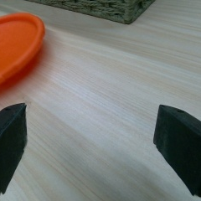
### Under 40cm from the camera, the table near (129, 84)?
yes

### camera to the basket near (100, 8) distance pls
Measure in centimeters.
23cm

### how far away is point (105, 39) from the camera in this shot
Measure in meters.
0.21m

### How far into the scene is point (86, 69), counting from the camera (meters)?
0.19m

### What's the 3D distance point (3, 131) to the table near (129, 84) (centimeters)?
13cm

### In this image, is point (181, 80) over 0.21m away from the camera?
no

